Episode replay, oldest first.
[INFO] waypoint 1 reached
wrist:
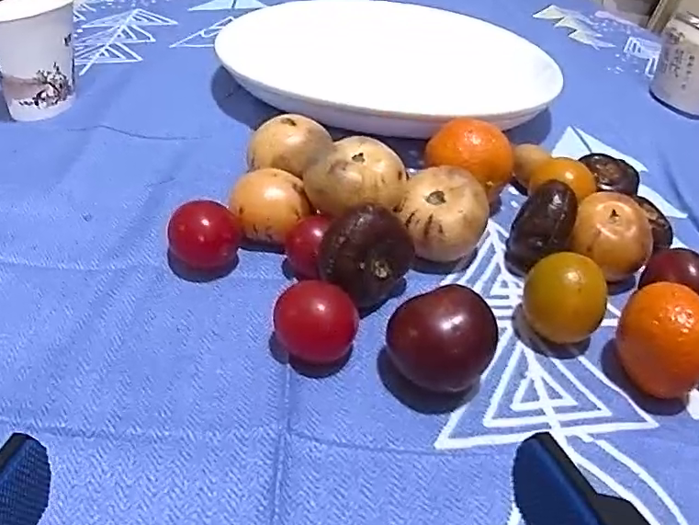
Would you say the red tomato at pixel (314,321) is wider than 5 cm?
no
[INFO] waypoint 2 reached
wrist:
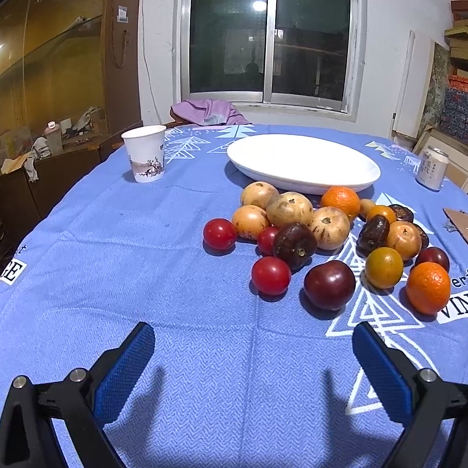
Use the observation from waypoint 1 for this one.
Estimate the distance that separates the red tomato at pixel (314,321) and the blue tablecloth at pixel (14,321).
approx. 12.8 cm
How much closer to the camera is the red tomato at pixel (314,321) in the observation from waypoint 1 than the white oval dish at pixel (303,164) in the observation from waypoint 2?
20.4 cm
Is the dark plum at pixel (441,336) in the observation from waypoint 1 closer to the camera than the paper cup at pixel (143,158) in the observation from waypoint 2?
yes
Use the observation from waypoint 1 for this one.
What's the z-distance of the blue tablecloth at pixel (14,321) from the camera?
approx. 22.2 cm
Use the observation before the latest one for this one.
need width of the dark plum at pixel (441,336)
approx. 3.8 cm
